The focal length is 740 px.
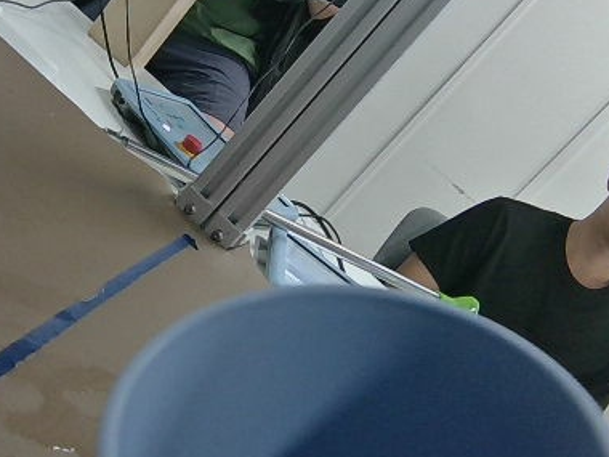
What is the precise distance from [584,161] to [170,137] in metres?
1.791

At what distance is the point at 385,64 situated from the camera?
0.570m

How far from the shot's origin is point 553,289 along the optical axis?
59.35 inches

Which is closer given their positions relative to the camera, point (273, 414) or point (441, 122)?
point (273, 414)

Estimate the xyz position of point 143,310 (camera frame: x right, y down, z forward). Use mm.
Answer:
(-102, 51, 466)

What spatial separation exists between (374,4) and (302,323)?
17.86 inches

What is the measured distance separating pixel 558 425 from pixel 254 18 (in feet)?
4.987

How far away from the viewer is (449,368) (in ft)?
0.504

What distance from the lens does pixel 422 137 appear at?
2492mm

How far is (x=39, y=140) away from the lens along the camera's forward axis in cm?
54.4

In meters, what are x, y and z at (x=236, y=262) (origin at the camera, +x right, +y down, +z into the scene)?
(-0.058, 0.028, 0.624)

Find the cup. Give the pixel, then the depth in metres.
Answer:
[356, 443], 0.163 metres

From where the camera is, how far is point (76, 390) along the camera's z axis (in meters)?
0.362

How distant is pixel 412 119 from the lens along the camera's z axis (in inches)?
97.77

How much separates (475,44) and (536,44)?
7.40 inches

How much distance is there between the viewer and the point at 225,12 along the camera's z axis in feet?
5.031

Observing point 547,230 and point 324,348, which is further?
point 547,230
